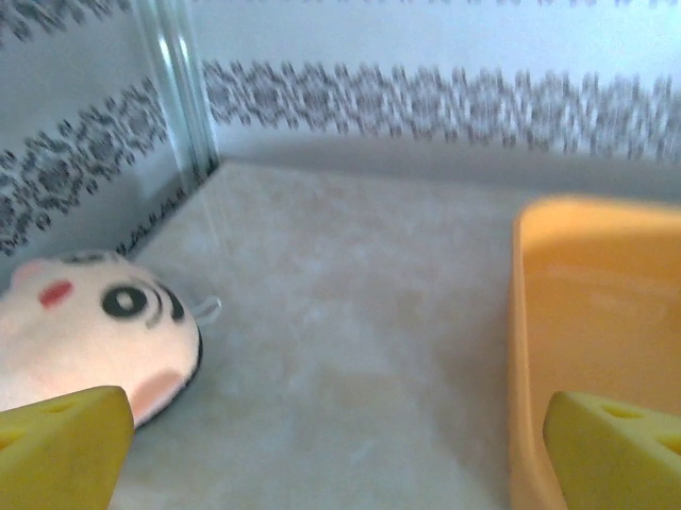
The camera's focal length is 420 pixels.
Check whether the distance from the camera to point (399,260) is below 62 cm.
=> Yep.
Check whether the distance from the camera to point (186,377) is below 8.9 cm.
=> Nope.
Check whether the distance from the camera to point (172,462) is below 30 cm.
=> Yep.
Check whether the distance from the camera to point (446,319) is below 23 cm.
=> Nope.
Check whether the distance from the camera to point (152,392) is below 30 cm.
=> Yep.
